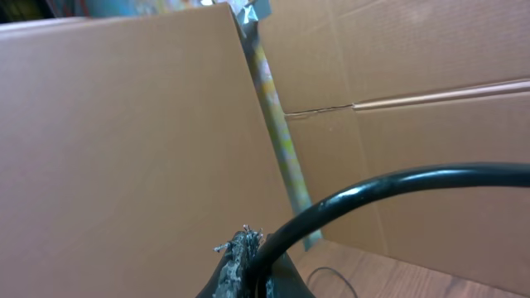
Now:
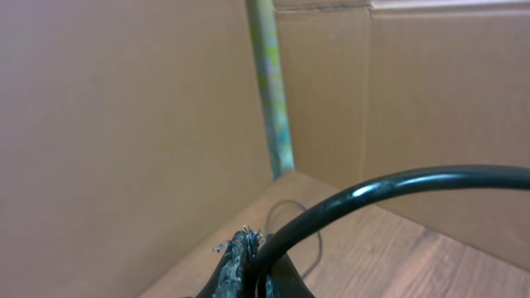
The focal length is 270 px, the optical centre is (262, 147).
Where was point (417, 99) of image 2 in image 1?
[407, 165]
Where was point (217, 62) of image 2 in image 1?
[247, 159]
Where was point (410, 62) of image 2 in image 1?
[392, 139]
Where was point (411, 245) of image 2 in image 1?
[443, 294]
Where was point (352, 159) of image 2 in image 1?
[371, 221]
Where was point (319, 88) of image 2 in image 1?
[329, 166]
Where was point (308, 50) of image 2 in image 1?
[315, 139]
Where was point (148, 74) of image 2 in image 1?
[200, 176]
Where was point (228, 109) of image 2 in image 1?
[260, 194]
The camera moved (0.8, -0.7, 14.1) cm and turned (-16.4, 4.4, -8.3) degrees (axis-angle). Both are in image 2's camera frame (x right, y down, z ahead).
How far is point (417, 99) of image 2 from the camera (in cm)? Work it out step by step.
In image 1: (407, 165)
Lens distortion: small
With the camera's turn undone = (407, 165) rotated by (16.4, -4.4, 8.3) degrees = (384, 107)
Shift in x = 384 - 417 = -33 px
Pixels from centre = 384 - 262 = 122 px
Depth = (focal length * move right - pixels from centre * move ahead) / shift = (270 * 0.8 - 122 * 14.1) / (-33) = (216 - 1720.2) / (-33) = -1504.2 / (-33) = 45.6 cm
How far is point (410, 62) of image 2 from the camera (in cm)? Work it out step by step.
In image 1: (392, 139)
Lens distortion: small
With the camera's turn undone = (392, 139) rotated by (16.4, -4.4, 8.3) degrees = (377, 79)
Shift in x = 377 - 410 = -33 px
Pixels from centre = 377 - 262 = 115 px
Depth = (focal length * move right - pixels from centre * move ahead) / shift = (270 * 0.8 - 115 * 14.1) / (-33) = (216 - 1621.5) / (-33) = -1405.5 / (-33) = 42.6 cm
